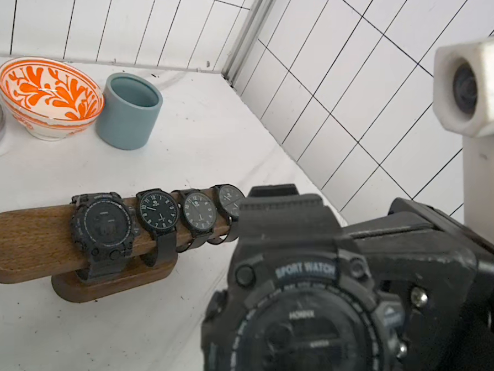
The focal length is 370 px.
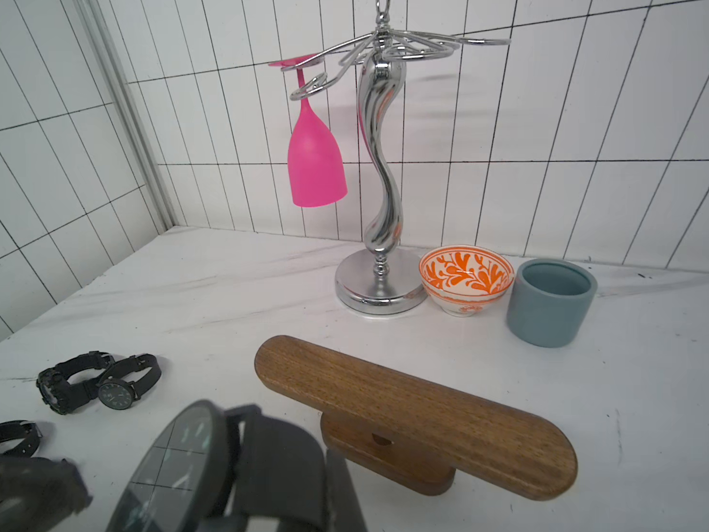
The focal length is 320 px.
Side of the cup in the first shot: left.
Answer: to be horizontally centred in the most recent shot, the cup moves left.
